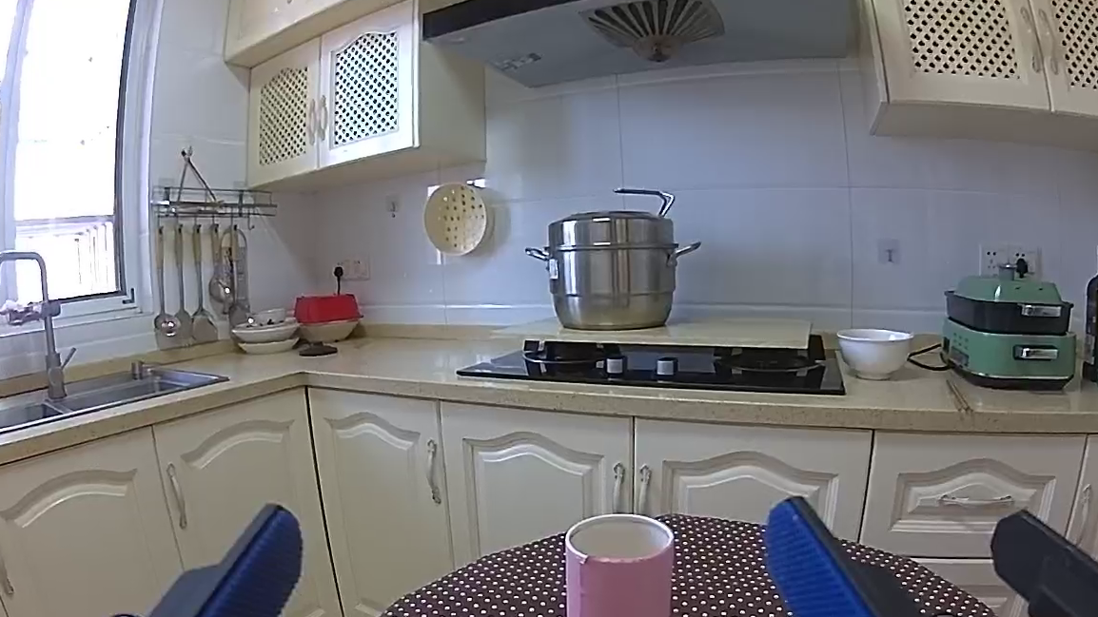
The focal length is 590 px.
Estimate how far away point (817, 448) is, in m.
0.848
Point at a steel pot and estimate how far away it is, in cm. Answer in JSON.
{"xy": [608, 260], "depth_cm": 119.3}
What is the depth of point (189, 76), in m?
1.516
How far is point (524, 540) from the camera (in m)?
1.138
